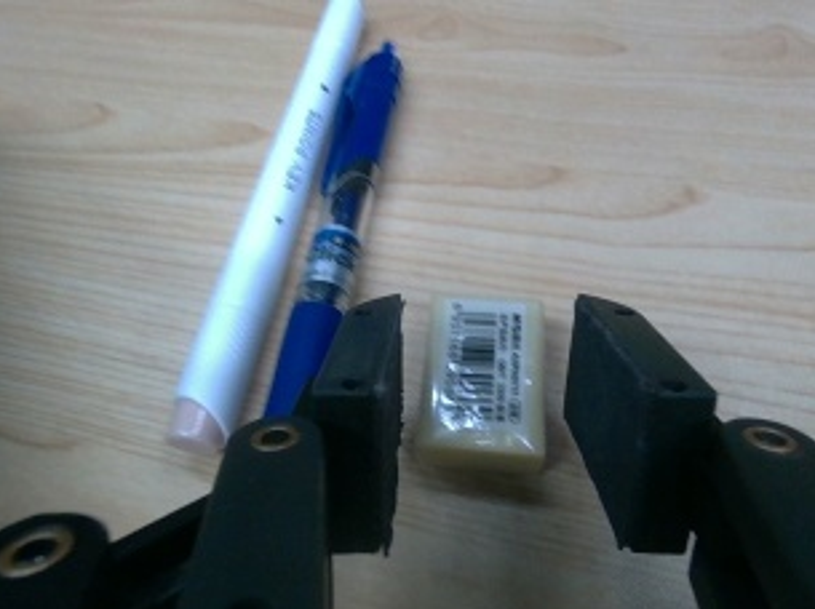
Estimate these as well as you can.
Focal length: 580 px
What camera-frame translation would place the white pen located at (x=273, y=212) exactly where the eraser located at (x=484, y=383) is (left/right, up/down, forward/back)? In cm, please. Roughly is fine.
right 5 cm, down 4 cm and back 3 cm

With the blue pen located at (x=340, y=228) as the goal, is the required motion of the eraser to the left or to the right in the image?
left

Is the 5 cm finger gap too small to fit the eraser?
no

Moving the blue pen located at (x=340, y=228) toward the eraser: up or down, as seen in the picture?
down

